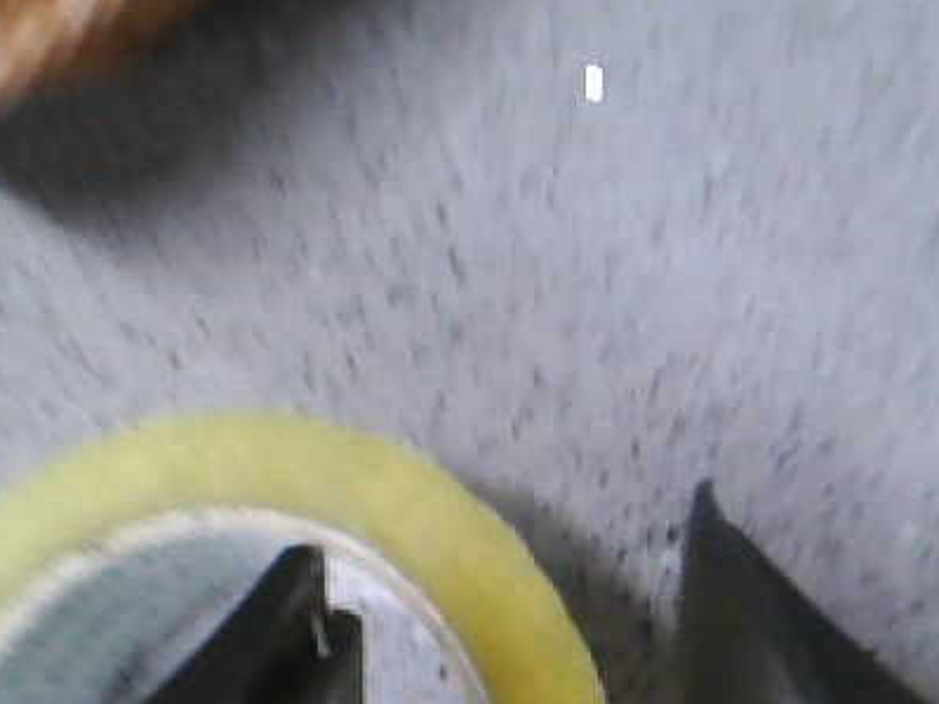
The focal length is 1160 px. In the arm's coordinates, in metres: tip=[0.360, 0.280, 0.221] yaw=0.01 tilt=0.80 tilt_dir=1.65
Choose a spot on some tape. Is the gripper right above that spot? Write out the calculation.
Tape: pixel (90, 578)
Spot straight below the gripper: (542, 681)
Offset right in the image ≈ -0.064 m
Offset up in the image ≈ 0.016 m
Image right, in the arm's axes = (cos(yaw), sin(yaw)) = (cos(0.01), sin(0.01)) = (1.000, 0.010)
Image up, in the arm's axes = (-sin(yaw), cos(yaw)) = (-0.010, 1.000)
Move = offset right · image right + offset up · image up = -0.064 · (1.000, 0.010) + 0.016 · (-0.010, 1.000) = (-0.064, 0.015) m
Goal = tip + move = (0.360, 0.280) + (-0.064, 0.015) = (0.296, 0.295) m
Distance to move = √((-0.064)² + 0.015²) = 0.066 m
Lined up (within 0.02 m)? 0.066 ≥ 0.02, so no
